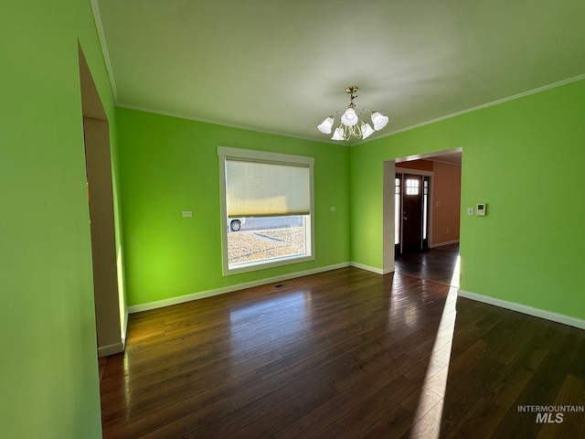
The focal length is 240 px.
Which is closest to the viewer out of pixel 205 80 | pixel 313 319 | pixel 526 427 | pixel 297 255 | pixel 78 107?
pixel 78 107

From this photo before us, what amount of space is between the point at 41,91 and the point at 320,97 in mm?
2466

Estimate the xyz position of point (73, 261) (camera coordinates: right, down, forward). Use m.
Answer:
(-0.89, 0.17, 0.97)

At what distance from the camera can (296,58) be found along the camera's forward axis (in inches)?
78.1

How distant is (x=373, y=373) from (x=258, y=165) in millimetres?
3065

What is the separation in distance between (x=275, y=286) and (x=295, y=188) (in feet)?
5.54

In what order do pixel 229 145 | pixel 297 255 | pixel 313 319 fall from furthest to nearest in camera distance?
pixel 297 255 > pixel 229 145 > pixel 313 319

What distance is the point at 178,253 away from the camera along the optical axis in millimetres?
3234

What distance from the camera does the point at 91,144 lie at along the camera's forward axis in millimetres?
2064

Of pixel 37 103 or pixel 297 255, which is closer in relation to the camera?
pixel 37 103

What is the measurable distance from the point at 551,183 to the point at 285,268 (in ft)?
11.7

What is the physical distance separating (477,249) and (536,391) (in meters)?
1.87

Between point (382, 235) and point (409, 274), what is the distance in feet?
2.83

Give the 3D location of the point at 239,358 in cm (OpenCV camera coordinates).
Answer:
(-46, 122, 210)

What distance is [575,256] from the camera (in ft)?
8.05

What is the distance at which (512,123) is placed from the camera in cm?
281

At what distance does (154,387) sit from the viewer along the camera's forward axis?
179 centimetres

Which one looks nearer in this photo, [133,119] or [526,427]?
[526,427]

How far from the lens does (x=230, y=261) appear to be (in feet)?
12.3

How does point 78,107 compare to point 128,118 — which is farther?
point 128,118

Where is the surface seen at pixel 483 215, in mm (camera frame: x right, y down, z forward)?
(2467, -53, 3084)

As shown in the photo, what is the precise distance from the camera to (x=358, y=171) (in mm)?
4754

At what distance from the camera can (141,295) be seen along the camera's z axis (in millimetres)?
3023
